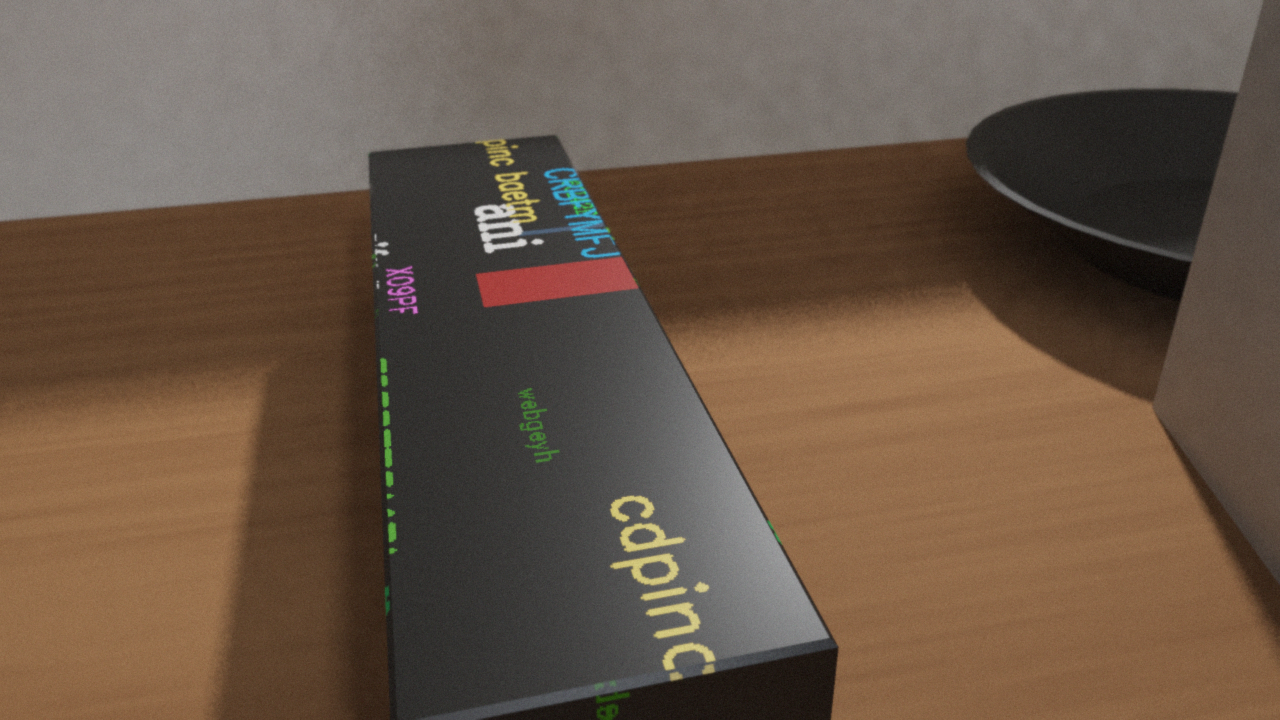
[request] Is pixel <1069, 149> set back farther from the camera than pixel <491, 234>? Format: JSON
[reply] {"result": true}
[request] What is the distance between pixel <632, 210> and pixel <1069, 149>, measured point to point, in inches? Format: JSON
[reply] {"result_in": 5.4}
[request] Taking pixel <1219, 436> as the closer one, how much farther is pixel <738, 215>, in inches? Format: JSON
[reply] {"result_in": 4.9}
